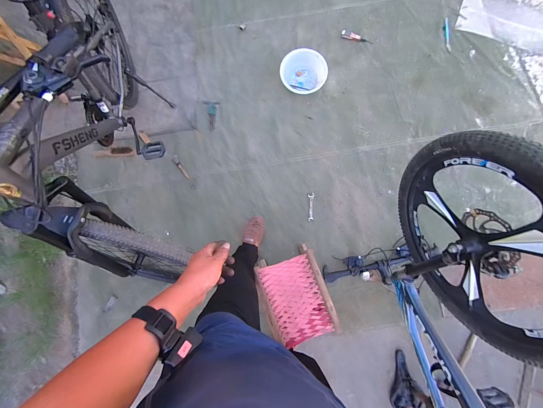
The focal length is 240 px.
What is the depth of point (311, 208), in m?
1.254
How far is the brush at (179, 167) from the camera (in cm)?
131.5
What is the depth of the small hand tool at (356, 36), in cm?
137.5
